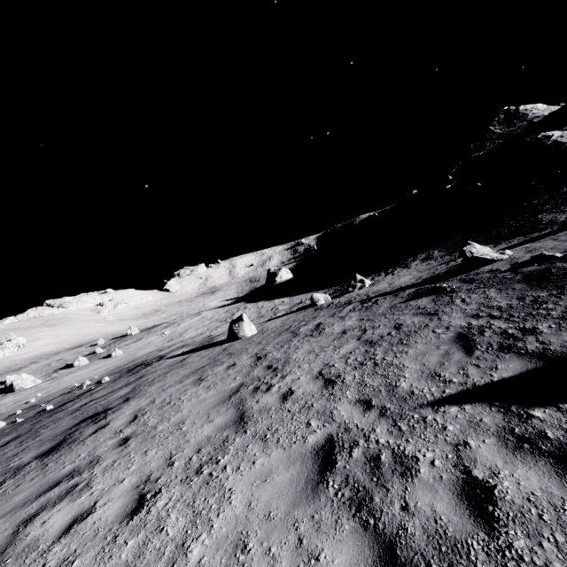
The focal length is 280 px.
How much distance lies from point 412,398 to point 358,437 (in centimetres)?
123

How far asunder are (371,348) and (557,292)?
452 cm

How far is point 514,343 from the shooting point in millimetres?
5457

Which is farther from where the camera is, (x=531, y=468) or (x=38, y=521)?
(x=38, y=521)

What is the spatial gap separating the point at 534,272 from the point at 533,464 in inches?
303

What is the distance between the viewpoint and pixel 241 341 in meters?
14.5

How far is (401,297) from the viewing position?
1184 centimetres

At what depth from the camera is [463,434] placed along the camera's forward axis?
382cm

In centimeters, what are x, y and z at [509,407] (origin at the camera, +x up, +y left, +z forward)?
(-174, -317, 397)

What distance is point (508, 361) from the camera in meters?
4.99

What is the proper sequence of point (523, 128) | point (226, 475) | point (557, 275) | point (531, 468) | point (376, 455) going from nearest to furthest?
point (531, 468) → point (376, 455) → point (226, 475) → point (557, 275) → point (523, 128)

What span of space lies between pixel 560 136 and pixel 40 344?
90.2 metres

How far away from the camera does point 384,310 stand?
35.5ft

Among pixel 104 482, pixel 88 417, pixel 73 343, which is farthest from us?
pixel 73 343

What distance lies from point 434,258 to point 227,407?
19.7 metres

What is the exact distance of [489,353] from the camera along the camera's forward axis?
540 cm

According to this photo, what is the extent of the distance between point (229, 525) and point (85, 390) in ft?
51.3

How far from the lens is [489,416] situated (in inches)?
155

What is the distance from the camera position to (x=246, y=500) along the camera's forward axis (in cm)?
395

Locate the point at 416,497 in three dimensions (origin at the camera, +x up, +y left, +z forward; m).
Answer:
(-2.44, -1.52, 3.23)

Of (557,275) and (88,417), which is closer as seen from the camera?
(557,275)

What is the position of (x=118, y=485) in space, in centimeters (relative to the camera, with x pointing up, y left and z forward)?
(-370, 302, 518)

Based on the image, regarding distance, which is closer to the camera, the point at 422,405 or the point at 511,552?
the point at 511,552
